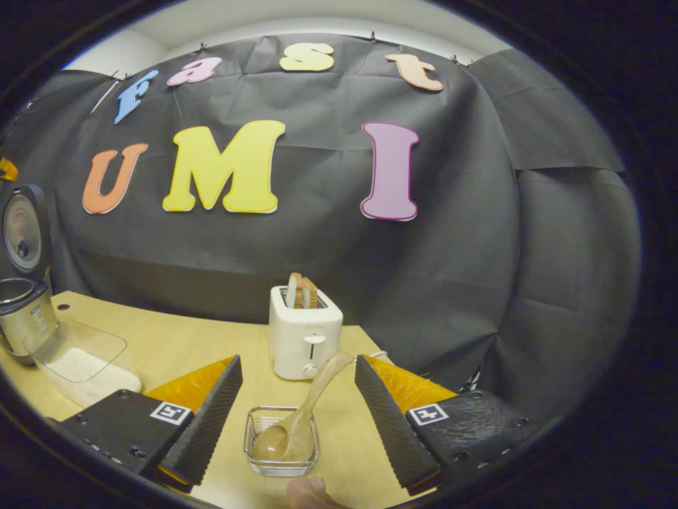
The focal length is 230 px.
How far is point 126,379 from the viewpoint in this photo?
0.209 m

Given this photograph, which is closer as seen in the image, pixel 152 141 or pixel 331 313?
pixel 331 313

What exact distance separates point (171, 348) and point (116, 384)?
0.202m

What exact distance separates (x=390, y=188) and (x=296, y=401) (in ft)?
1.867

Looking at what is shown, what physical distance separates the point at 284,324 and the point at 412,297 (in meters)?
0.428

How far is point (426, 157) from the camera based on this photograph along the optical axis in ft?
1.894

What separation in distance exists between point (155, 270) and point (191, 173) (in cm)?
33.9

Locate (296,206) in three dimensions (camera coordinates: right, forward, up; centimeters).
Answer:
(-9.9, 55.2, 13.6)

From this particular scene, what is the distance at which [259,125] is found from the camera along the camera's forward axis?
0.526 metres

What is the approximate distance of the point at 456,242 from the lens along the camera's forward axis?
618 millimetres

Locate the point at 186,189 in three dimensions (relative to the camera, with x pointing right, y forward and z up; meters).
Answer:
(-0.403, 0.516, 0.217)

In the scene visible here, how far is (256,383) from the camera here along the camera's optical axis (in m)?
0.342

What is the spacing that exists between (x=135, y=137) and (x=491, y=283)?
129.9 cm

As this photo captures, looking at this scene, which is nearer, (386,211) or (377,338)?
(386,211)

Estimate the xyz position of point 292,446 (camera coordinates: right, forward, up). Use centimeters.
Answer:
(-3.2, 14.1, -20.3)

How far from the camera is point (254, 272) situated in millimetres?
565

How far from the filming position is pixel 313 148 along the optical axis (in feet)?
1.785

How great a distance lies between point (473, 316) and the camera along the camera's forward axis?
59.6 cm

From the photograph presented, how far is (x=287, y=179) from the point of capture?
0.544 meters

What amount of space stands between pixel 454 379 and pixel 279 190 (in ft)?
2.710

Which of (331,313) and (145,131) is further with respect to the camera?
(145,131)
